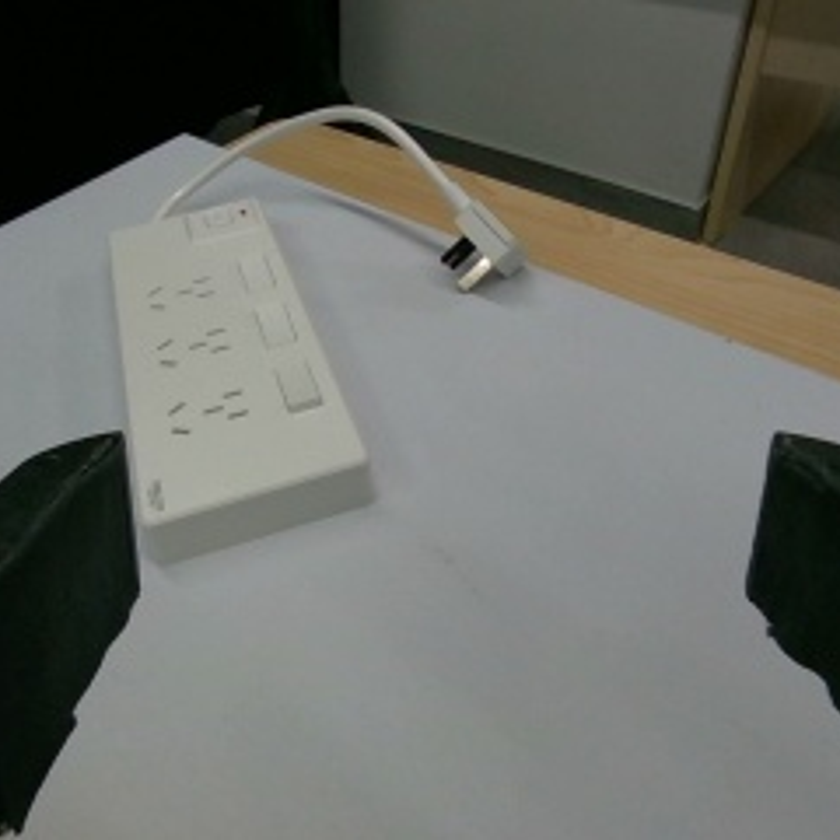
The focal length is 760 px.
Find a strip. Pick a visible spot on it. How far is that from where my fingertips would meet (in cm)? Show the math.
Where the fingertips would meet: at (433, 463), depth ≈ 11.2 cm
Strip: at (232, 372), depth ≈ 32.0 cm
Ahead = object depth - fingertip depth = 32.0 - 11.2 = 20.8 cm
Right of the fingertips ≈ -6.8 cm
Down from the fingertips ≈ -2.6 cm
Straight-line distance = sqrt(ahead^2 + right^2 + down^2) = sqrt(20.8^2 + (-6.8)^2 + (-2.6)^2) = 22.0 cm
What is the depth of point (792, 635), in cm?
9.2
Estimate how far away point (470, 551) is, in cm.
27.6
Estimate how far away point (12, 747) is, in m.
0.069
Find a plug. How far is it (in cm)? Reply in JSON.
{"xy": [481, 257], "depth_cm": 38.6}
